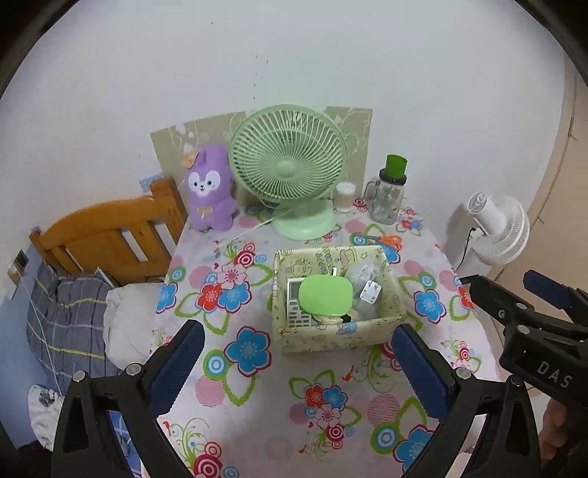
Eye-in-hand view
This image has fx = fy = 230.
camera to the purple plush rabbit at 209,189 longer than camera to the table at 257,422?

Yes.

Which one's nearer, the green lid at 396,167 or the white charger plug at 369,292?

The white charger plug.

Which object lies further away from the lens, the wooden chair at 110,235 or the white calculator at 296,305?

The wooden chair.

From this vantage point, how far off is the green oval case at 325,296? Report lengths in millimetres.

Approximately 373 millimetres.

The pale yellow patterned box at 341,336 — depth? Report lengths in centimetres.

Approximately 31.0 centimetres.

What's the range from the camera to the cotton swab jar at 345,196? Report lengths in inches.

Approximately 23.2 inches.

